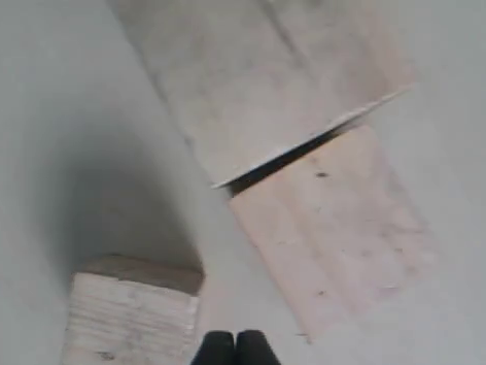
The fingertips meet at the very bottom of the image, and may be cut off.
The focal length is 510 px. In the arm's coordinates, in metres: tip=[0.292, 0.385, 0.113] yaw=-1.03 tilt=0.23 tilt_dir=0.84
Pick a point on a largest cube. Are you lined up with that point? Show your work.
Largest cube: pixel (254, 72)
Where the gripper would land: (244, 255)
Error right in the image: about 0.003 m
Error up in the image: about 0.075 m
Image right, in the arm's axes = (cos(yaw), sin(yaw)) = (cos(-1.03), sin(-1.03)) = (0.515, -0.857)
Image up, in the arm's axes = (-sin(yaw), cos(yaw)) = (0.857, 0.515)
Move = error right * image right + error up * image up = 0.003 * (0.515, -0.857) + 0.075 * (0.857, 0.515) = (0.066, 0.036) m
Goal = tip + move = (0.292, 0.385) + (0.066, 0.036) = (0.358, 0.421) m
Length of the move = sqrt(0.066^2 + 0.036^2) = 0.075 m
Lined up (within 0.02 m)? 0.075 >= 0.02, so no
